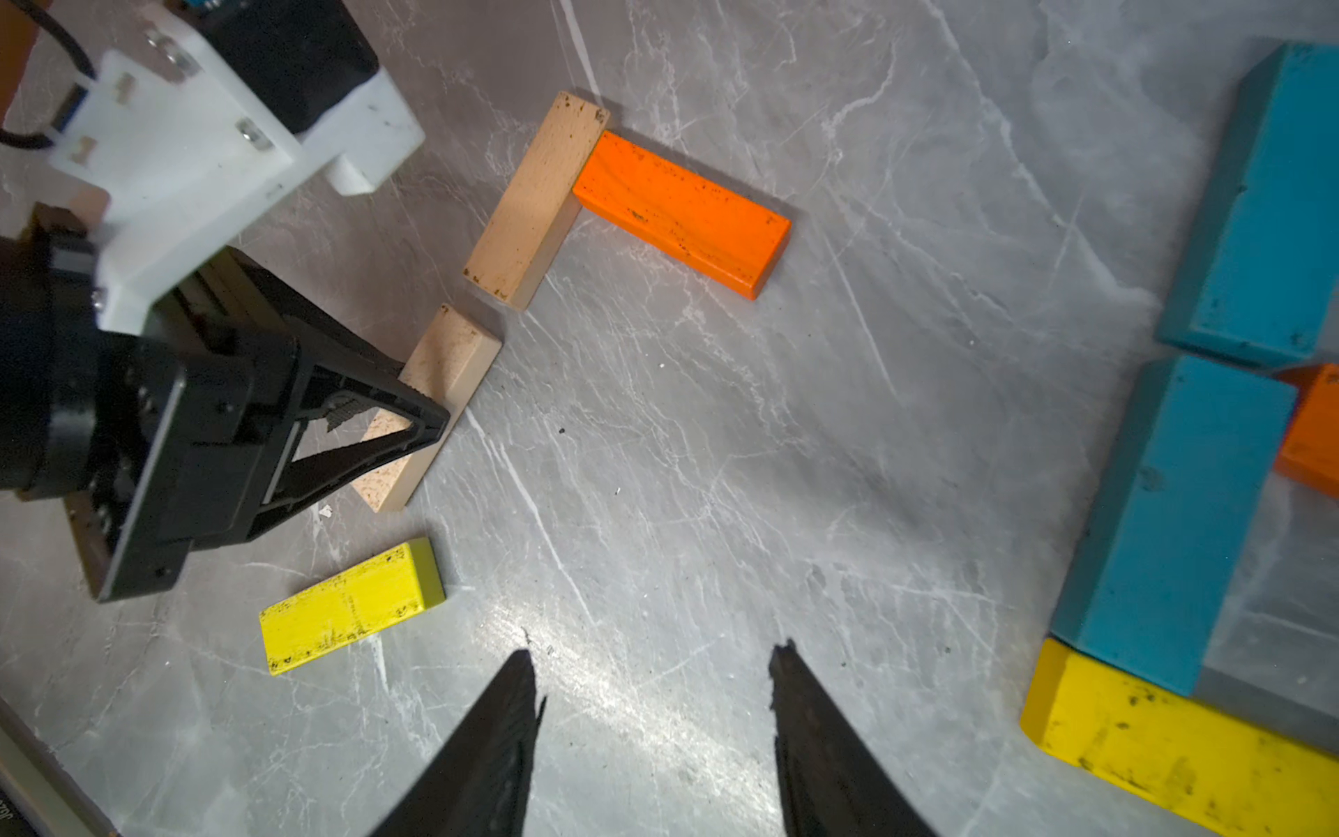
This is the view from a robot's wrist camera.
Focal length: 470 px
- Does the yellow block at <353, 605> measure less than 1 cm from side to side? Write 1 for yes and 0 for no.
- 0
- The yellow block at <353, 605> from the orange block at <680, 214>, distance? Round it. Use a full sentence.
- Between the yellow block at <353, 605> and the orange block at <680, 214>, the distance is 22 cm.
